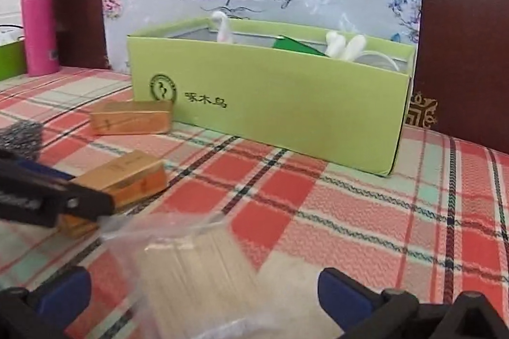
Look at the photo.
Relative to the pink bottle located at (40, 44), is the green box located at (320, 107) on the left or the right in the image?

right

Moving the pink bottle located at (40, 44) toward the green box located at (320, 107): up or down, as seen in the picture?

down

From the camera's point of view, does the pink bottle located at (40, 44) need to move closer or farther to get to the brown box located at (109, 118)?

closer

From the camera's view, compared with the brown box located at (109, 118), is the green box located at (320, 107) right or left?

right

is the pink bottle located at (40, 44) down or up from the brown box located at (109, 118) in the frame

up

